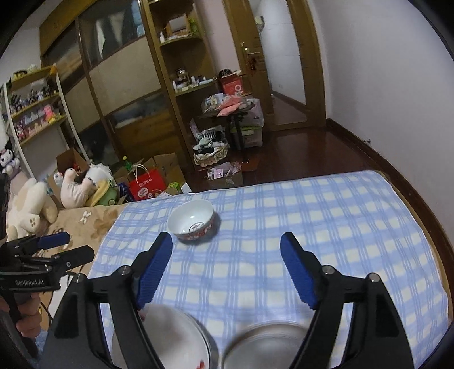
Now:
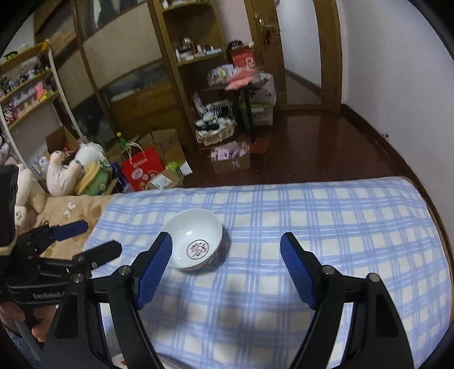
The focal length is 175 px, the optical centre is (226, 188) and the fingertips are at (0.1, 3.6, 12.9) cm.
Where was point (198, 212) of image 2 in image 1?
[197, 202]
